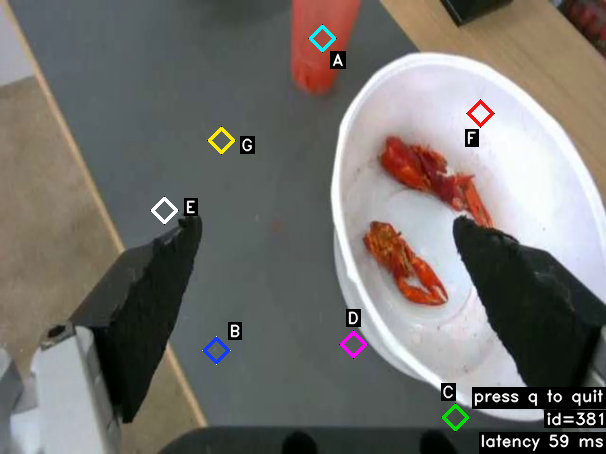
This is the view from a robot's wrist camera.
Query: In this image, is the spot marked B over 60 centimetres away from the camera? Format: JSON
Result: {"value": false}
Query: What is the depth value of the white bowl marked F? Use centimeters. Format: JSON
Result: {"value_cm": 31.0}
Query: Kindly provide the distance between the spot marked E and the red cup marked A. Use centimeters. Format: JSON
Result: {"value_cm": 20.0}
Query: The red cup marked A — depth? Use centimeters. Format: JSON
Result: {"value_cm": 30.4}
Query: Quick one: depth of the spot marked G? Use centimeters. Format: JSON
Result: {"value_cm": 32.4}
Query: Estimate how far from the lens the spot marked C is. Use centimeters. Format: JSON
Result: {"value_cm": 28.1}
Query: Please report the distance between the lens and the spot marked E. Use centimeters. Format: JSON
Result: {"value_cm": 29.1}
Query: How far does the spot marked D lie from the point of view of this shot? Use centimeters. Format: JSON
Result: {"value_cm": 28.5}
